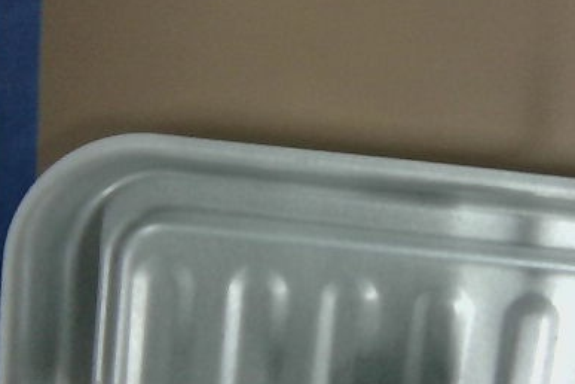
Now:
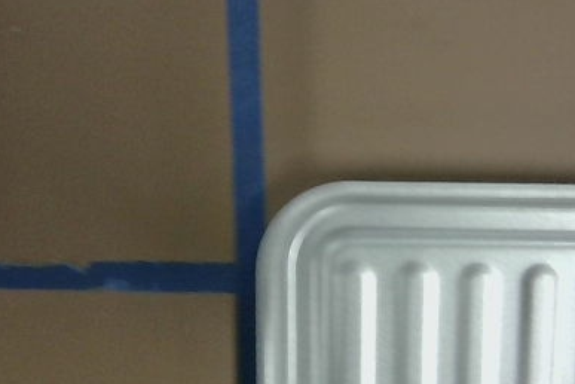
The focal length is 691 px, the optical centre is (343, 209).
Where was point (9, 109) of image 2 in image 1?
out of view
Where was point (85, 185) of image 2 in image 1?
out of view
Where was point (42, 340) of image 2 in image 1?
out of view
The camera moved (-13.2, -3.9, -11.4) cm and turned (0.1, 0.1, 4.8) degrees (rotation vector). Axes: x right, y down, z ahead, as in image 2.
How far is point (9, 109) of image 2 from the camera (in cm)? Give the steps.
Same point in image 1: out of view, so can't triangulate
Estimated depth: about 25.2 cm
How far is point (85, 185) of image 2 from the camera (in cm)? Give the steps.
Same point in image 1: out of view, so can't triangulate
Estimated depth: about 25.5 cm
